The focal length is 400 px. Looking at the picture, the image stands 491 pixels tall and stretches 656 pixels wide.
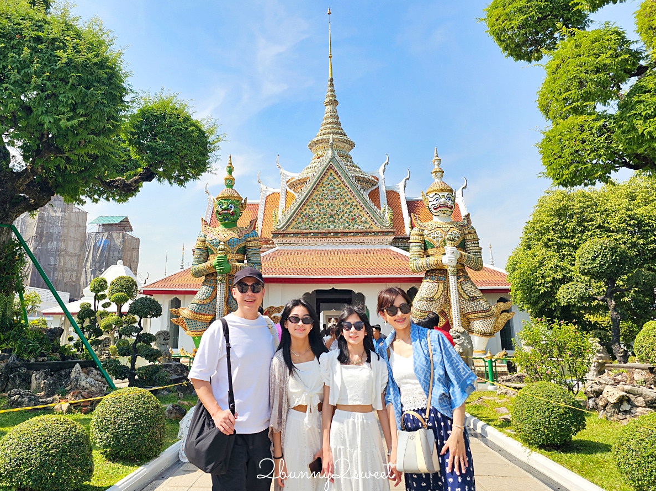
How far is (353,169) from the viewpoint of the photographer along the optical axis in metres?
17.4

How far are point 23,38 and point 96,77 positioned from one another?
132 centimetres

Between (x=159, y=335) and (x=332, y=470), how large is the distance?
959 centimetres

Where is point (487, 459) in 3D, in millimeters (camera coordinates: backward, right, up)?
(-4432, 1784, -2402)

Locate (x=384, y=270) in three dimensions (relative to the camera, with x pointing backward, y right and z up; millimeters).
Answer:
(-12093, 1712, -749)

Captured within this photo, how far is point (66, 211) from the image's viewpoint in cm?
3025

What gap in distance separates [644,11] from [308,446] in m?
7.40

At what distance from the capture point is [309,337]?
2.63 metres

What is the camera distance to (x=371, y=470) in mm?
2331

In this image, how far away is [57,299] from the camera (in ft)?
23.7

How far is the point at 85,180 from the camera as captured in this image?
8.44 m

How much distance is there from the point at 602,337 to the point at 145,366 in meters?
13.0

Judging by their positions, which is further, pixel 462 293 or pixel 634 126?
pixel 462 293

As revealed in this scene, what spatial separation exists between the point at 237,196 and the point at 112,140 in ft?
11.4

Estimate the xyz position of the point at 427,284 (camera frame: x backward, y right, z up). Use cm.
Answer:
(-732, 183, -72)

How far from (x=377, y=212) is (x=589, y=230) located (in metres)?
6.61

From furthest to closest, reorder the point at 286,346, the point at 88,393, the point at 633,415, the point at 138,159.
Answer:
the point at 138,159, the point at 88,393, the point at 633,415, the point at 286,346

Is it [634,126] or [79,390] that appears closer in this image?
[634,126]

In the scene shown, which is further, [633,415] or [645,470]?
[633,415]

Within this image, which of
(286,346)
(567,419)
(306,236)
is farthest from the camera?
(306,236)

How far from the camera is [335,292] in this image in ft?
47.8

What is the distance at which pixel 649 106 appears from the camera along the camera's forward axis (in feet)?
17.3

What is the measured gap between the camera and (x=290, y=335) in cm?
255
